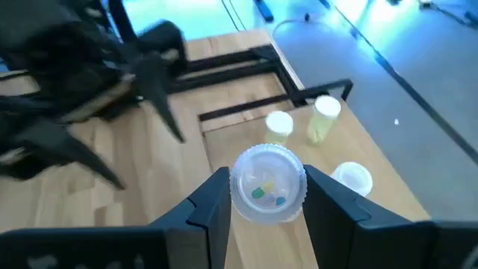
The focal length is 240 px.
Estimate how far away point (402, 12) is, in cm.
239.8
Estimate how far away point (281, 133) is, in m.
0.236
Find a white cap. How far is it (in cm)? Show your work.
Pixel: (327, 107)
Edges: (315, 100), (339, 112)
Apparent span = sqrt((339 - 315)^2 + (112 - 100)^2) = 27 px
Real span ≈ 2.6 cm
Distance from the camera = focal length * real span / apparent span = 240 * 2.6 / 27 = 23.1 cm
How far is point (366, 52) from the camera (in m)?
2.041
